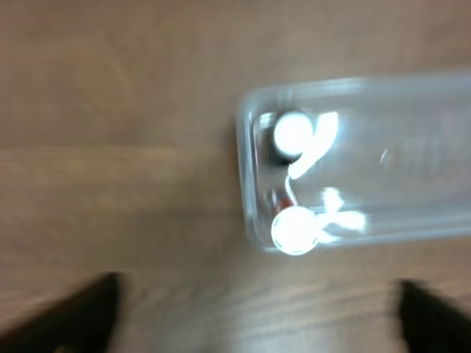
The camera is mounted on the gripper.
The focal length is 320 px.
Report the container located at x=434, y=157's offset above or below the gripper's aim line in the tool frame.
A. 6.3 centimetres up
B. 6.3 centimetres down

B

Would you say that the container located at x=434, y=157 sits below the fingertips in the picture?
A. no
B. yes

A

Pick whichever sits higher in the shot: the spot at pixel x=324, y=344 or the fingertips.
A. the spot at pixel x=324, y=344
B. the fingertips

B

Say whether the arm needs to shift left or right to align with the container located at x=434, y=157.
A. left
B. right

B

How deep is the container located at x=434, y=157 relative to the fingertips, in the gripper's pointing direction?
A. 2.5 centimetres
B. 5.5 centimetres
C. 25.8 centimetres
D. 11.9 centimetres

C

